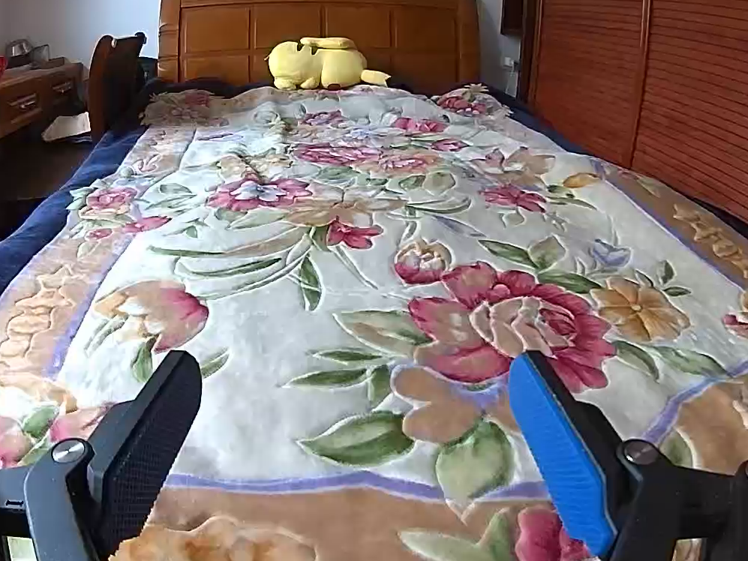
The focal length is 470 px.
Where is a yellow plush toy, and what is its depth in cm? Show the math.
Location: (304, 64)
Edge pixels: (268, 64), (366, 61)
Apparent span = sqrt((366 - 268)**2 + (64 - 61)**2) = 98 px
Physical span ~ 38.1 cm
Depth = focal length * physical span / apparent span = 470 * 38.1 / 98 = 182.7 cm
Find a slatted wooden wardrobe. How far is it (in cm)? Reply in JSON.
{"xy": [696, 34], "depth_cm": 84.5}
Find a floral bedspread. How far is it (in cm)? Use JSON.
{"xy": [355, 260], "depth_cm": 67.2}
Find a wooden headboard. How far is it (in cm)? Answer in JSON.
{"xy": [413, 34], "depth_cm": 193.1}
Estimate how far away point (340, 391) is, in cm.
43.0
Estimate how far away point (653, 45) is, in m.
1.018
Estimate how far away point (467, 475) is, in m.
0.335
